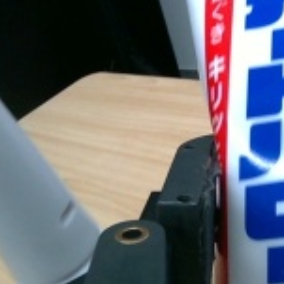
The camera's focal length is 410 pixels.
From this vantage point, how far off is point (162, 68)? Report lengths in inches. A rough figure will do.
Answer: Approximately 62 in.
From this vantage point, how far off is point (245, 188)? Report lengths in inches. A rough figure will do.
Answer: Approximately 3 in.
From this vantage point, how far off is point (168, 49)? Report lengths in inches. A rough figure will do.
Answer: Approximately 59 in.
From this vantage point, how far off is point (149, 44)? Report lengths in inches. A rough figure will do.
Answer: Approximately 61 in.
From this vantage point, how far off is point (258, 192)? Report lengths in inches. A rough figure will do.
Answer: Approximately 3 in.
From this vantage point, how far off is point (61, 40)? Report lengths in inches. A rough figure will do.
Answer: Approximately 58 in.
